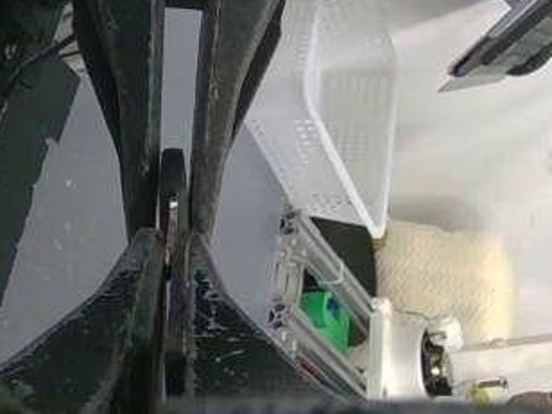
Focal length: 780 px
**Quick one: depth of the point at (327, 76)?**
The depth is 115.7 centimeters.

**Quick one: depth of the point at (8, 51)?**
The depth is 53.5 centimeters.

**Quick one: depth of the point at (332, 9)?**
The depth is 107.7 centimeters.

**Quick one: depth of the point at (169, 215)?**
The depth is 16.2 centimeters.

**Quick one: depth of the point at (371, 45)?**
The depth is 112.9 centimeters.

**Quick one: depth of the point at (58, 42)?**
The depth is 58.7 centimeters.

